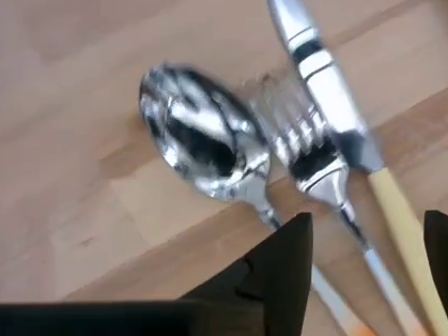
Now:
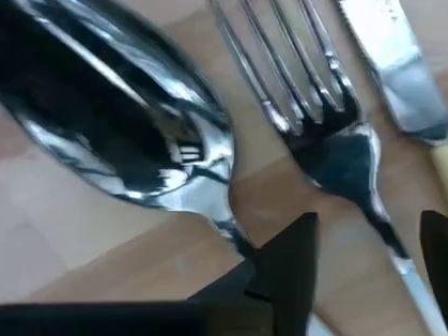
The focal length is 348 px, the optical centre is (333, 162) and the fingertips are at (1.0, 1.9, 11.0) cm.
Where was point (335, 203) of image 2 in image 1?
[319, 206]
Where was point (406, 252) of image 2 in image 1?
[368, 244]
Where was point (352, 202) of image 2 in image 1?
[330, 206]
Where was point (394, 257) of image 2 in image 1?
[360, 247]
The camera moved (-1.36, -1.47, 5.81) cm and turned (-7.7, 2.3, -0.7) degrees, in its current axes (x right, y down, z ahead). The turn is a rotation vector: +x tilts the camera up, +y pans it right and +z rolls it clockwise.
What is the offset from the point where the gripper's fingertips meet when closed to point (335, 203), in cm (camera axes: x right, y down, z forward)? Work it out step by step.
Match in image 1: (319, 206)
Lens distortion: small
With the camera's turn undone = (319, 206) rotated by (7.7, -2.3, 0.7) degrees = (305, 159)
Parallax in y = 159 - 203 = -44 px
Pixels from centre = 159 - 162 = -3 px
Depth = (focal length · move down - pixels from centre · move ahead) / parallax = (348 · (-1.47) - (-3) · 5.81) / (-44) = (-511.56 - (-17.43)) / (-44) = -494.13 / (-44) = 11.2 cm
Right of the camera = (x - centre x) · depth / focal length = (335 - 333) · 11.2 / 348 = 0.1 cm
Down from the camera = (y - centre y) · depth / focal length = (203 - 162) · 11.2 / 348 = 1.3 cm
From the fingertips = (right, down, depth) - fingertips = (0.1, 1.3, 11.2) - (1.0, 1.9, 11.0) = (-0.9, -0.6, 0.2) cm
Between the fingers? yes
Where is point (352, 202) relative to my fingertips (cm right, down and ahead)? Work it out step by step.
Match in image 1: (330, 206)
Lens distortion: small
With the camera's turn undone = (330, 206) rotated by (7.7, -2.3, 0.7) degrees = (316, 159)
Parallax in y = 159 - 202 = -43 px
Pixels from centre = 159 - 162 = -3 px
Depth = (focal length · move down - pixels from centre · move ahead) / parallax = (348 · (-1.47) - (-3) · 5.81) / (-43) = (-511.56 - (-17.43)) / (-43) = -494.13 / (-43) = 11.5 cm
Right of the camera = (x - centre x) · depth / focal length = (352 - 333) · 11.5 / 348 = 0.6 cm
Down from the camera = (y - centre y) · depth / focal length = (202 - 162) · 11.5 / 348 = 1.3 cm
From the fingertips = (right, down, depth) - fingertips = (0.6, 1.3, 11.5) - (1.0, 1.9, 11.0) = (-0.4, -0.6, 0.5) cm
Between the fingers? maybe
